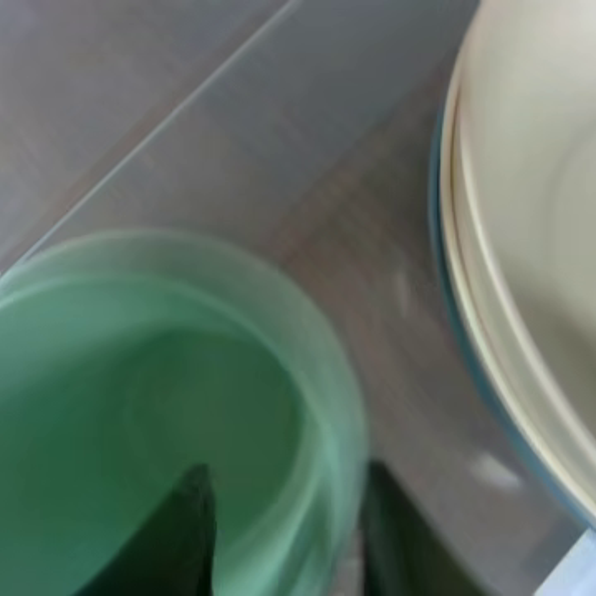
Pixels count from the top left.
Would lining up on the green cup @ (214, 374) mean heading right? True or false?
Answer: false
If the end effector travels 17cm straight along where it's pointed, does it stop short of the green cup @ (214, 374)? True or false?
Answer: false
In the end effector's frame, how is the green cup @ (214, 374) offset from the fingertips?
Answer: left: 1.9cm; down: 2.2cm; forward: 7.2cm
